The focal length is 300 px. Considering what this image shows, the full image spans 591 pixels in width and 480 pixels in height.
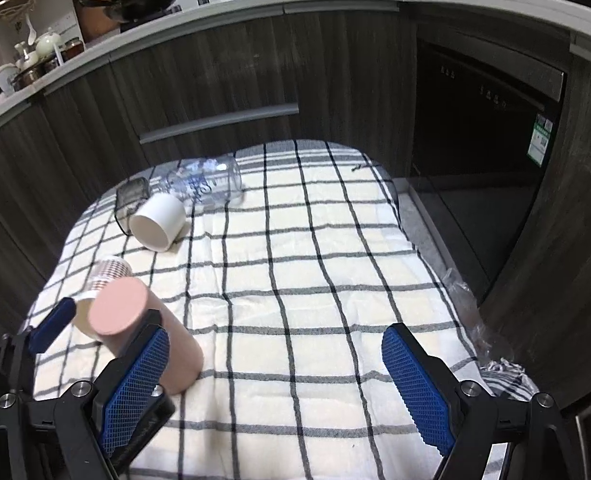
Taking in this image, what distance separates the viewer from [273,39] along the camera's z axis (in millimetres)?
754

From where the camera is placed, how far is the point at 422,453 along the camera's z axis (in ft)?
0.57

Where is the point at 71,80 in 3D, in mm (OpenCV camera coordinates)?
(-796, -591, 723)

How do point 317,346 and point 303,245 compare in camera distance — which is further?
point 303,245

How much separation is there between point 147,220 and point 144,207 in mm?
27

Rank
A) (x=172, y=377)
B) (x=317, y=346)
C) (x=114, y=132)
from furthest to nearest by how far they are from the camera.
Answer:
(x=114, y=132)
(x=317, y=346)
(x=172, y=377)

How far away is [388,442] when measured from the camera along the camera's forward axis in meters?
0.19

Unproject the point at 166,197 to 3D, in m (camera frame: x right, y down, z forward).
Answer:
(-0.181, -0.061, 0.389)

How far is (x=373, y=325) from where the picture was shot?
0.28 metres

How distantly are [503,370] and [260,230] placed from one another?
344 mm

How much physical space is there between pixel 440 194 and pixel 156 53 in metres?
1.01

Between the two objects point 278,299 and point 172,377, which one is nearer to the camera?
point 172,377

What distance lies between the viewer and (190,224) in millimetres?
428

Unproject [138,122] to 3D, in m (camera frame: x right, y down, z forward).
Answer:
(-0.557, -0.429, 0.899)

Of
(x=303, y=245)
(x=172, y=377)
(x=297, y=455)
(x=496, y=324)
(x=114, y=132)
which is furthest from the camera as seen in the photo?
(x=114, y=132)

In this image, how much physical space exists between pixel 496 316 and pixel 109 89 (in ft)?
4.40

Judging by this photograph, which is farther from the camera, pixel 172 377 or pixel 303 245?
pixel 303 245

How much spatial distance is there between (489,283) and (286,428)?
614 mm

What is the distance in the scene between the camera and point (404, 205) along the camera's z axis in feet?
3.55

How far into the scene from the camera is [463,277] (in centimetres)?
73.9

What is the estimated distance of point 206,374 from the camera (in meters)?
0.26

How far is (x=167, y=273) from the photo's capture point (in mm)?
361

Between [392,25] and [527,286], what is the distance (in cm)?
81.9
